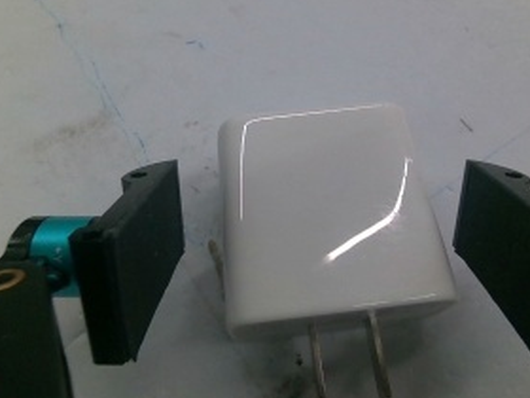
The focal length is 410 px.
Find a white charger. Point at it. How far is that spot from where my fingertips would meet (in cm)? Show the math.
Where the fingertips would meet: pixel (319, 211), depth ≈ 11.4 cm
White charger: pixel (337, 262), depth ≈ 8.8 cm
Forward = object depth - fingertip depth = 8.8 - 11.4 = -2.6 cm
Right of the fingertips ≈ 0.2 cm
Down from the fingertips ≈ 0.9 cm
Straight-line distance = sqrt(forward^2 + right^2 + down^2) = sqrt((-2.6)^2 + 0.2^2 + 0.9^2) = 2.8 cm
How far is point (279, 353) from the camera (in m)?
0.100
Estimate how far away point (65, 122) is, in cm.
13.3
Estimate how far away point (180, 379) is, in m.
0.098
